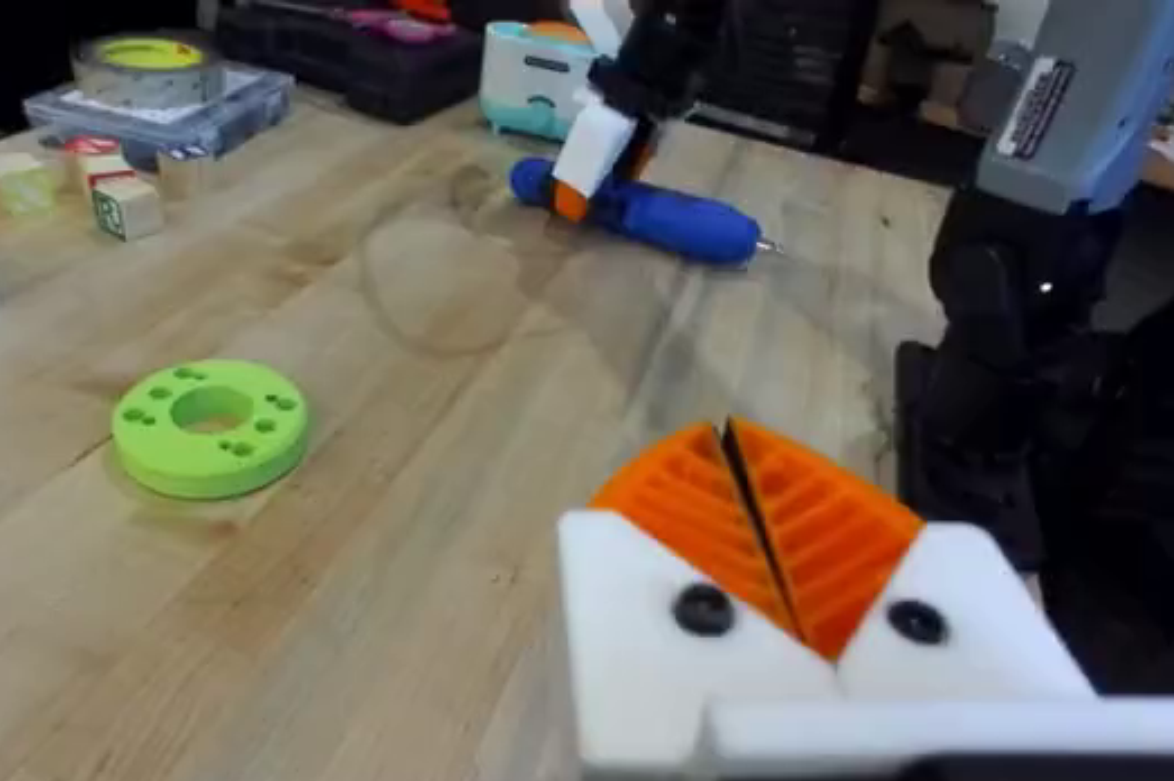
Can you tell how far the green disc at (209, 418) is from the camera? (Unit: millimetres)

412 millimetres.

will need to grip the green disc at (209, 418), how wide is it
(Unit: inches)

3.4 inches.

